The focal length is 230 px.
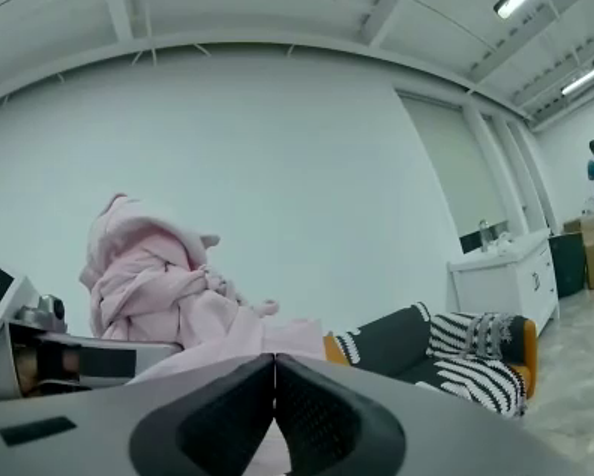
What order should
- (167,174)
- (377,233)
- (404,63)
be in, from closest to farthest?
(167,174), (377,233), (404,63)

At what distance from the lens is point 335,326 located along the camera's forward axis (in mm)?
1091

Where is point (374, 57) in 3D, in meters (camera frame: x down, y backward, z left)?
(-1.538, -1.609, -0.678)

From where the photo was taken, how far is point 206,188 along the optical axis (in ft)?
3.48

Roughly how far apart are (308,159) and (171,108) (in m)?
0.85

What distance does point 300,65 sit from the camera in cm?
144.5

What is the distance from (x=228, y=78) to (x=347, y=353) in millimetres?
1727

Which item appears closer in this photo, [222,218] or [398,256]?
[222,218]

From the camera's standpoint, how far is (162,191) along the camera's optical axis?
3.270ft

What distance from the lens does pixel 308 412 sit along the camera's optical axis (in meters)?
0.08

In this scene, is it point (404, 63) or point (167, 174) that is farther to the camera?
point (404, 63)

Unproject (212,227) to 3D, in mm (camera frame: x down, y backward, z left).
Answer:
(-50, -1029, 401)

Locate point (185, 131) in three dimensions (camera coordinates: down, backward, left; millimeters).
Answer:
(-587, -1092, 605)

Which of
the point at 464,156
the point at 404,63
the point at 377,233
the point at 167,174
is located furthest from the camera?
the point at 464,156

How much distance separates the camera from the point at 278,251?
1.09 metres

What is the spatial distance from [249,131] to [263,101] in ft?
0.86

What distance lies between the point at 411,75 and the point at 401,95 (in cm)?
23.6

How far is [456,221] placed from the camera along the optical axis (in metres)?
1.75

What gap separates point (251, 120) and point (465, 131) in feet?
8.03

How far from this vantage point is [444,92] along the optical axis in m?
1.96

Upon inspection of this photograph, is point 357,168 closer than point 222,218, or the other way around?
point 222,218

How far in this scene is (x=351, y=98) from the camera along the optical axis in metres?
1.49

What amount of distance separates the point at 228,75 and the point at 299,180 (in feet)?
2.86
